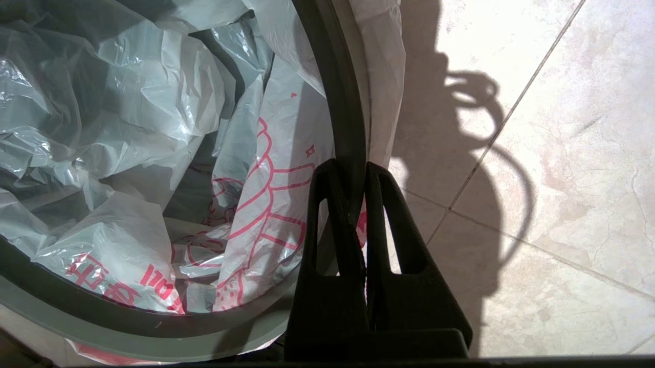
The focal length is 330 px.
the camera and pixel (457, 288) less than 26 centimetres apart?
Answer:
No
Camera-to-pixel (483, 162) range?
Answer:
About 36 centimetres
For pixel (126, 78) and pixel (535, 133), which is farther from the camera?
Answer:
Pixel (535, 133)
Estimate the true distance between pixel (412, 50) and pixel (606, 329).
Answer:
About 43 centimetres
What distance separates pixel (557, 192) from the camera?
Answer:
About 36 centimetres
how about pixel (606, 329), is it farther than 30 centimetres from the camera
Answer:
Yes
